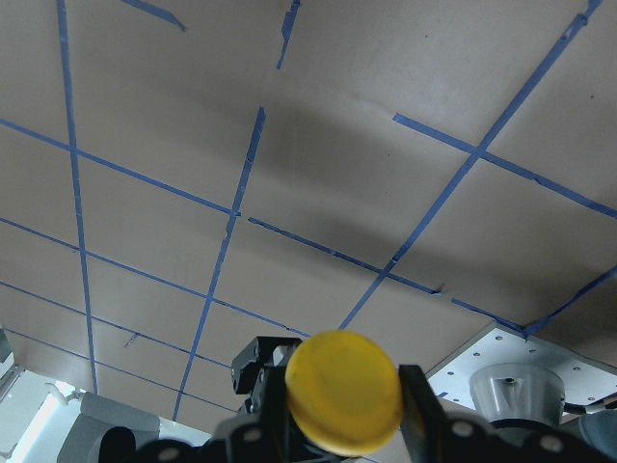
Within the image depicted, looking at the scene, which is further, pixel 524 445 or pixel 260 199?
pixel 260 199

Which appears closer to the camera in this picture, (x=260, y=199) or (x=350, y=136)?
(x=350, y=136)

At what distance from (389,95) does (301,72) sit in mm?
96

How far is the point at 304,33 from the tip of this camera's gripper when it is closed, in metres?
0.381

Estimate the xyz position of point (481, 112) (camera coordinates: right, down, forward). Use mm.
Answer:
(177, -123, 464)

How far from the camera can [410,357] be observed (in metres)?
0.823

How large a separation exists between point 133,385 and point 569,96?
1.187 metres

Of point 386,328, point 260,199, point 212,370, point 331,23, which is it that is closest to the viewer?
point 331,23

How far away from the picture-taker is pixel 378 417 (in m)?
0.134

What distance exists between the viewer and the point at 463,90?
451 mm

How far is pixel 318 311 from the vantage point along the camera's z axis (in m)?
0.779

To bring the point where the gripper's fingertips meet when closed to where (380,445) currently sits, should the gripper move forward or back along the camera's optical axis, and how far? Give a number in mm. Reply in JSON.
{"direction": "back", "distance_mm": 29}

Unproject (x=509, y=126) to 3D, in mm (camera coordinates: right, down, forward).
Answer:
(208, -110, 469)

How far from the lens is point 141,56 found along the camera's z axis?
49.9cm

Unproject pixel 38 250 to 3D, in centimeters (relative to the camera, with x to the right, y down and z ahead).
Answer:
(-50.2, 3.4, 82.4)

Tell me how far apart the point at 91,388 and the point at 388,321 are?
974 mm

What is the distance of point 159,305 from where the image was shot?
2.878ft

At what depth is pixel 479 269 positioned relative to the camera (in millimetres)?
627

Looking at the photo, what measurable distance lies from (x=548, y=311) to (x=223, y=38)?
576 millimetres

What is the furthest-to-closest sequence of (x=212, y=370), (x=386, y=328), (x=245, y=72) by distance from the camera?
(x=212, y=370) > (x=386, y=328) > (x=245, y=72)

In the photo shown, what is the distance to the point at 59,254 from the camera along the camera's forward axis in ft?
2.691

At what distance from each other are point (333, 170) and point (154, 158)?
243 millimetres

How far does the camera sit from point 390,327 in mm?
770

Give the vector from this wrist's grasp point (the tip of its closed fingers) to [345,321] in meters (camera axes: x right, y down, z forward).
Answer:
(0.050, 0.100, 0.623)

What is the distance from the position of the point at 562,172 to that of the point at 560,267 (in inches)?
6.30

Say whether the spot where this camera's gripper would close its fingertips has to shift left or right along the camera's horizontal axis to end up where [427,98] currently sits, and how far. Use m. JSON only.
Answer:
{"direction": "right", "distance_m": 0.110}

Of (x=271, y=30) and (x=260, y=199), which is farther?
(x=260, y=199)
